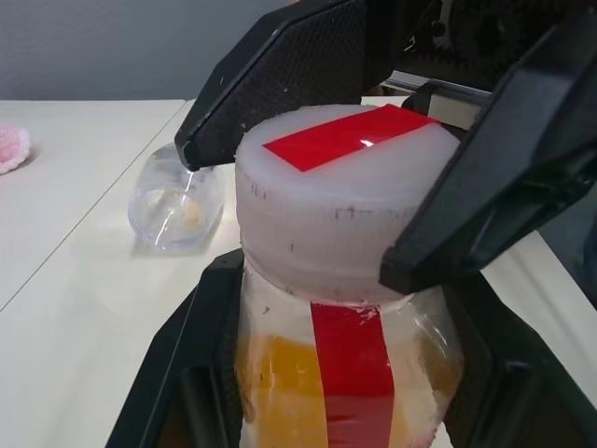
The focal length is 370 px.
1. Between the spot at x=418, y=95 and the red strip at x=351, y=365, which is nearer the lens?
red strip at x=351, y=365
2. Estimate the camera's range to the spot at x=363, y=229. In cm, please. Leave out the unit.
5.3
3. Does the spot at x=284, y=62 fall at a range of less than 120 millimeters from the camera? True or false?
true
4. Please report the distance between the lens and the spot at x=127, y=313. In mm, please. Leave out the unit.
244
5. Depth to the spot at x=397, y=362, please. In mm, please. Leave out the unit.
61
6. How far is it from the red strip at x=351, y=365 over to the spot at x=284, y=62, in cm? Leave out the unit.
5.7
